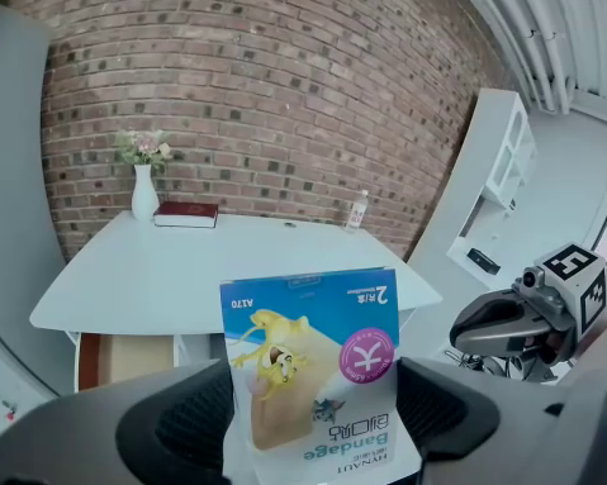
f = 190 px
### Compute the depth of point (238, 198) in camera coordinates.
I'd say 88.7 centimetres.

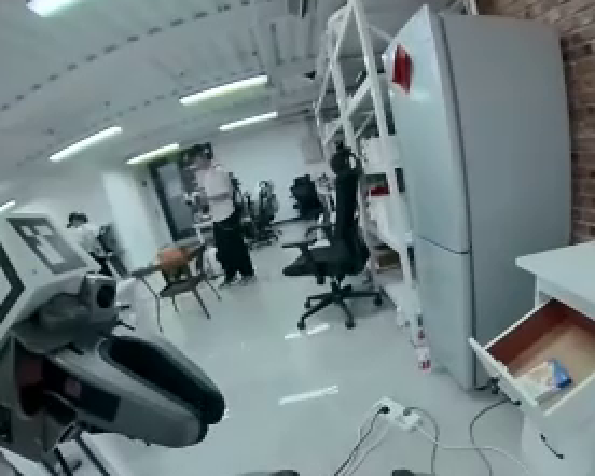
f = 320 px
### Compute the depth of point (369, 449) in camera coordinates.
I'd say 119.1 centimetres.

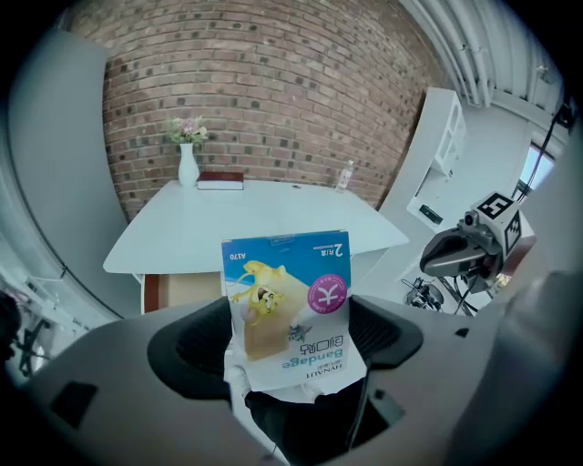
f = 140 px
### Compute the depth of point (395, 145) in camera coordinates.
I'd say 99.6 centimetres.

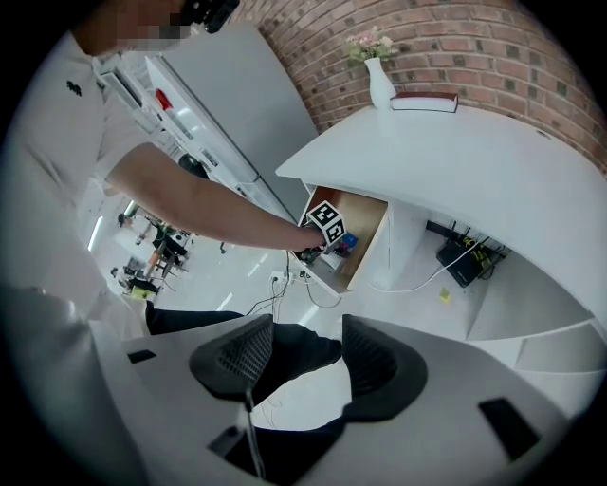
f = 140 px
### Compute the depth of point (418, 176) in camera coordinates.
I'd say 18.1 centimetres.

